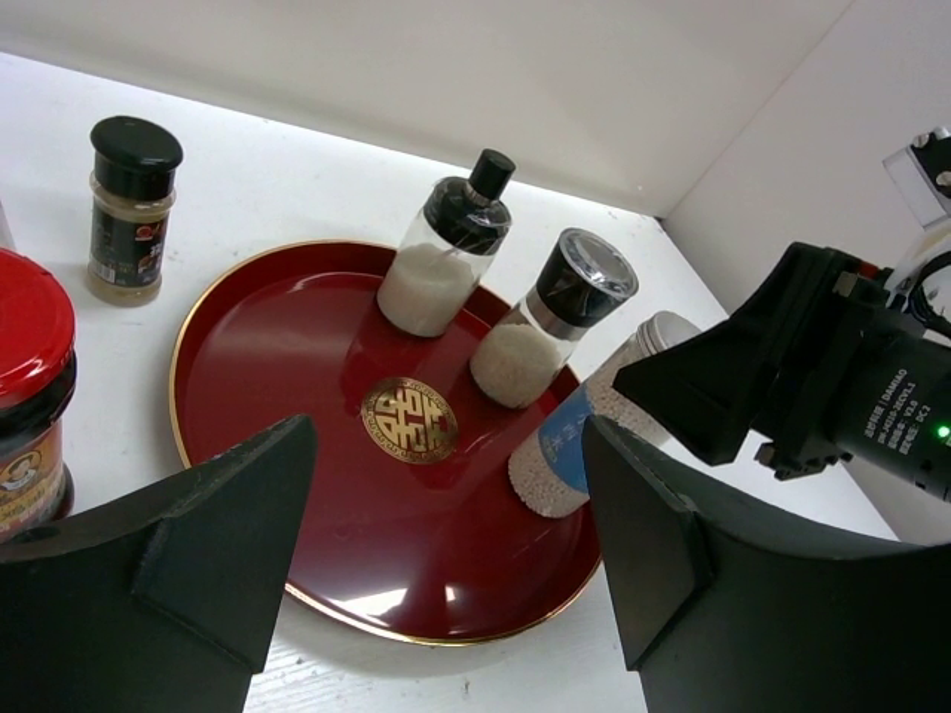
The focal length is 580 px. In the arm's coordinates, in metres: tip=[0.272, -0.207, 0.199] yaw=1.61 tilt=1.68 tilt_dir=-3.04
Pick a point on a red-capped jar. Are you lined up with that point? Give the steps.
Red-capped jar: pixel (27, 379)
Where the gripper would land if lowered straight down: (267, 662)
Error right in the image ≈ -0.105 m
Error up in the image ≈ 0.017 m
Image right, in the arm's axes = (cos(yaw), sin(yaw)) = (cos(1.61), sin(1.61)) = (-0.039, 0.999)
Image up, in the arm's axes = (-sin(yaw), cos(yaw)) = (-0.999, -0.039)
Move = error right × image right + error up × image up = -0.105 × (-0.039, 0.999) + 0.017 × (-0.999, -0.039) = (-0.013, -0.106) m
Goal = tip + move = (0.272, -0.207) + (-0.013, -0.106) = (0.259, -0.313) m
Distance to move = √((-0.013)² + (-0.106)²) = 0.107 m
Lined up (within 0.02 m)? 0.107 ≥ 0.02, so no
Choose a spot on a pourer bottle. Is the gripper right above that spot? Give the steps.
Pourer bottle: pixel (442, 245)
Where the gripper would land if lowered straight down: (267, 662)
Error right in the image ≈ 0.034 m
Error up in the image ≈ 0.240 m
Image right, in the arm's axes = (cos(yaw), sin(yaw)) = (cos(1.61), sin(1.61)) = (-0.039, 0.999)
Image up, in the arm's axes = (-sin(yaw), cos(yaw)) = (-0.999, -0.039)
Move = error right × image right + error up × image up = 0.034 × (-0.039, 0.999) + 0.240 × (-0.999, -0.039) = (-0.241, 0.025) m
Goal = tip + move = (0.272, -0.207) + (-0.241, 0.025) = (0.031, -0.182) m
Distance to move = √((-0.241)² + 0.025²) = 0.242 m
Lined up (within 0.02 m)? 0.242 ≥ 0.02, so no
